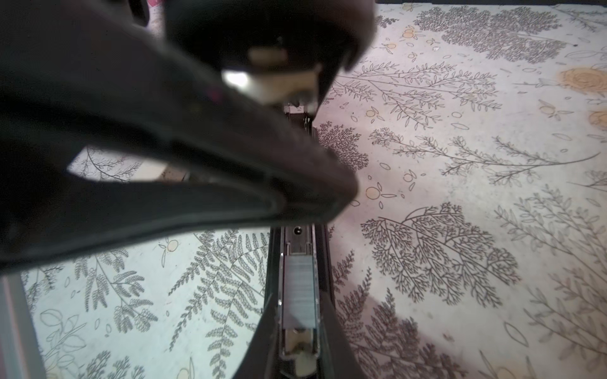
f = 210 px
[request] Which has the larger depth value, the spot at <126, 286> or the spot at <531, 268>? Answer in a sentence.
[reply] Comparing the spot at <126, 286> with the spot at <531, 268>, the object at greater depth is the spot at <126, 286>.
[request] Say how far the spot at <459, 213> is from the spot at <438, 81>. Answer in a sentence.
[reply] The segment joining the spot at <459, 213> and the spot at <438, 81> has a length of 11.7 cm.
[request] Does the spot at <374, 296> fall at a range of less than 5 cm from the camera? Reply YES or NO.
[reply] NO
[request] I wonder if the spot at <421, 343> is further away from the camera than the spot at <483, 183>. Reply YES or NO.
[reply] NO
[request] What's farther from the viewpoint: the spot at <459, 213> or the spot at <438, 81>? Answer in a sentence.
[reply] When the spot at <459, 213> and the spot at <438, 81> are compared by camera distance, the farther is the spot at <438, 81>.
